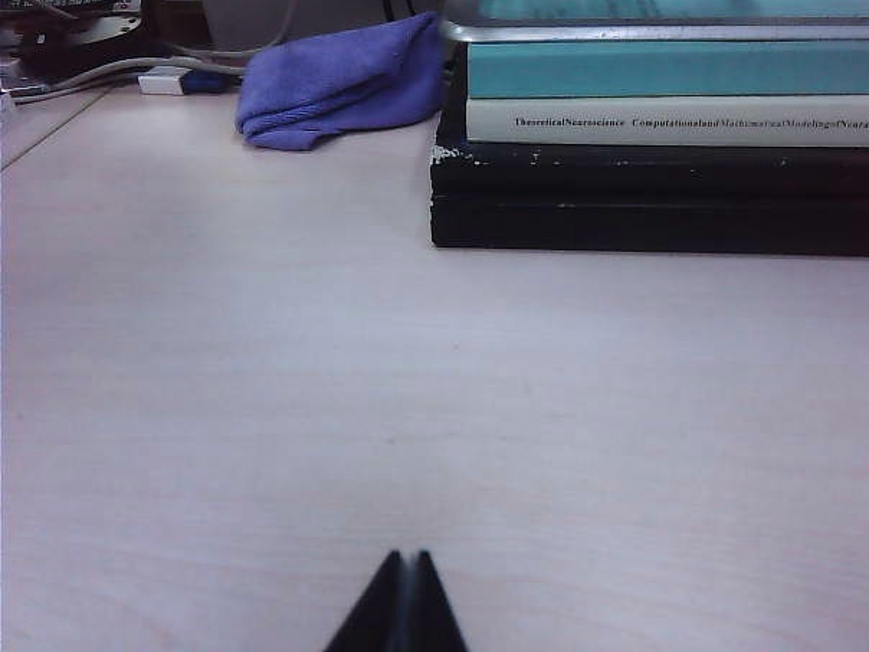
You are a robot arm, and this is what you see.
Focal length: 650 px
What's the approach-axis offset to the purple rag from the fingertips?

438 millimeters

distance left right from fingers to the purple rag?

Left 72 millimeters

